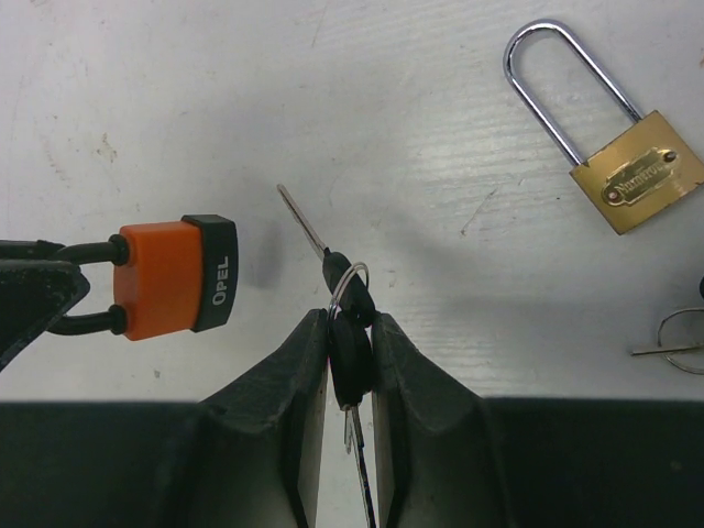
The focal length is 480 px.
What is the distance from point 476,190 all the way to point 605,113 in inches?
1.91

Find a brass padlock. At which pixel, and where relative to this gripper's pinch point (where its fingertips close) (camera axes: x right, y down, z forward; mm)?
[640,172], offset (89, -46, -7)

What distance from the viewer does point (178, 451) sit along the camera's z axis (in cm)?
3.3

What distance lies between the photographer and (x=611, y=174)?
0.481ft

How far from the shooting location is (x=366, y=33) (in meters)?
0.19

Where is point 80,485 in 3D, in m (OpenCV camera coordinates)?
(-0.017, 0.014, 0.030)

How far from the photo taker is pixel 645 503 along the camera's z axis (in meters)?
0.03

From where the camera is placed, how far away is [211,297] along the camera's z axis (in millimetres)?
188

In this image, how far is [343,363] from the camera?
119mm

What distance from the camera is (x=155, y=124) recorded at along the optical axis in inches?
9.58

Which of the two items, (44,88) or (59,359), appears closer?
(44,88)

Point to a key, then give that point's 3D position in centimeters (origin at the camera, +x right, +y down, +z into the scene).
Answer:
(347,359), at (-0.1, 2.4, 11.9)

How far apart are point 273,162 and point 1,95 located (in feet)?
0.68

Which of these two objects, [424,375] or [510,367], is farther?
[510,367]

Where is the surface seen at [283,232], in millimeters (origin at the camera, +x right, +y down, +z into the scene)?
(-31, -14, 218)

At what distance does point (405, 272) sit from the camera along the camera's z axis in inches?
7.66

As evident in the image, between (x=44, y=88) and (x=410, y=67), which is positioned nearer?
(x=410, y=67)

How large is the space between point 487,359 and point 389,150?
3.56 inches

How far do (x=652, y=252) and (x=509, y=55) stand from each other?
0.08 metres
